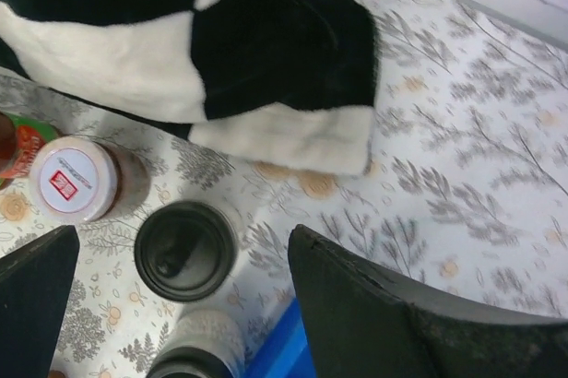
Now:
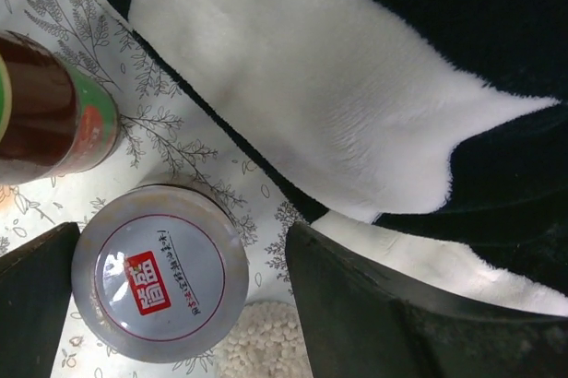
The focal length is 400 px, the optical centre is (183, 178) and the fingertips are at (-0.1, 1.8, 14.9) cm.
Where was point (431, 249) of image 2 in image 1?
[266, 118]
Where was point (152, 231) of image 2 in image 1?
[55, 160]
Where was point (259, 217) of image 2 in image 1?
[163, 153]
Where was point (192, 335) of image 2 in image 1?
[92, 198]
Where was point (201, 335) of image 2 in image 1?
[96, 196]
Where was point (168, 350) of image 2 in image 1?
[86, 212]
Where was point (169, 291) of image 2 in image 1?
[74, 184]
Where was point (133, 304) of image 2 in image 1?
[62, 198]
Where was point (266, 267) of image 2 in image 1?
[181, 180]
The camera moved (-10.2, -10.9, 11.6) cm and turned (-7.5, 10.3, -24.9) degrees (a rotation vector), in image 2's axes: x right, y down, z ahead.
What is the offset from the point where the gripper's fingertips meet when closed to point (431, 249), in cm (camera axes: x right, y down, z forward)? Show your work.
Same point in image 1: (266, 118)
Lens distortion: small
Without the rotation = (266, 118) rotated by (7.5, -10.3, 24.9) degrees = (225, 92)
Disparity in x = 225 - 431 = -206 px
Pixels from centre = 225 - 183 = 42 px
Depth = (focal length * move right - pixels from centre * move ahead) / disparity = (400 * (-10.2) - 42 * 11.6) / (-206) = (-4080 - 487.2) / (-206) = -4567.2 / (-206) = 22.2 cm
Right of the camera = (x - centre x) * depth / focal length = (431 - 183) * 22.2 / 400 = 13.8 cm
Down from the camera = (y - centre y) * depth / focal length = (249 - 178) * 22.2 / 400 = 3.9 cm
Offset = (right, down, depth) - fingertips = (13.8, 3.9, 22.2) - (-0.1, 1.8, 14.9) = (13.9, 2.1, 7.3) cm
Would closing now pinch that exact spot? no
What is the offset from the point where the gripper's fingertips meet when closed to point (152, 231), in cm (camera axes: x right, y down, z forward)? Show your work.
Same point in image 1: (55, 160)
Lens distortion: small
Without the rotation = (55, 160) rotated by (7.5, -10.3, 24.9) degrees = (2, 31)
Disparity in y = 31 - 231 = -200 px
Pixels from centre = 31 - 178 = -147 px
Depth = (focal length * move down - pixels from centre * move ahead) / disparity = (400 * (-10.9) - (-147) * 11.6) / (-200) = (-4360 - (-1705.2)) / (-200) = -2654.8 / (-200) = 13.3 cm
Right of the camera = (x - centre x) * depth / focal length = (152 - 183) * 13.3 / 400 = -1.0 cm
Down from the camera = (y - centre y) * depth / focal length = (231 - 178) * 13.3 / 400 = 1.8 cm
Offset = (right, down, depth) - fingertips = (-1.0, 1.8, 13.3) - (-0.1, 1.8, 14.9) = (-0.9, 0.0, -1.6) cm
Would closing now pinch that exact spot? maybe
